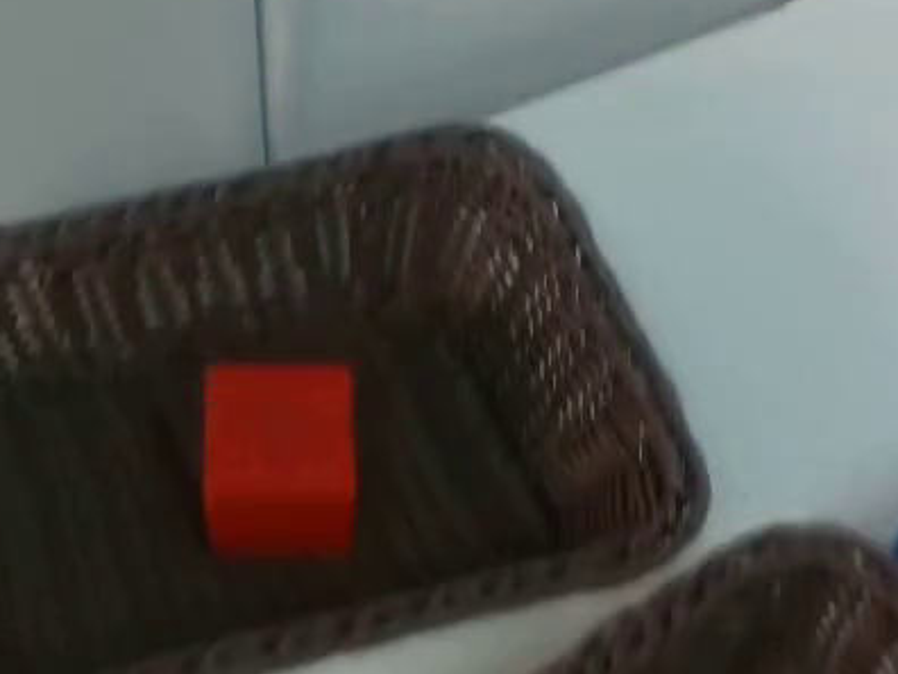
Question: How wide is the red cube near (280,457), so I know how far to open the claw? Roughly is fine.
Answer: 50 mm.

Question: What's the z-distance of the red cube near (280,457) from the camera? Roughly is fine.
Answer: 452 mm.

